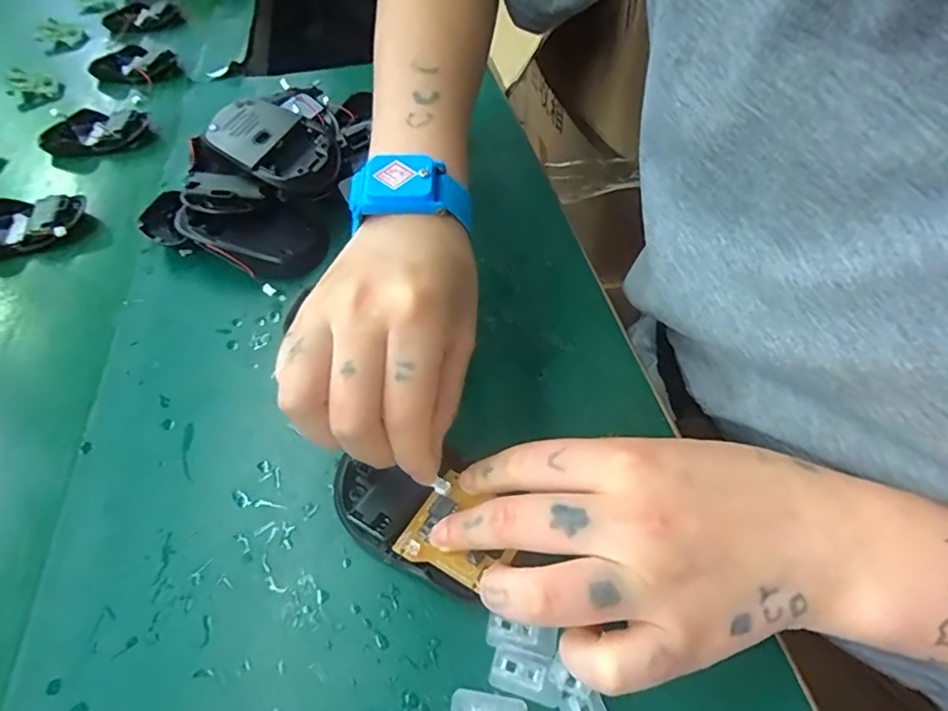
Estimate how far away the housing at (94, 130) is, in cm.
50.2
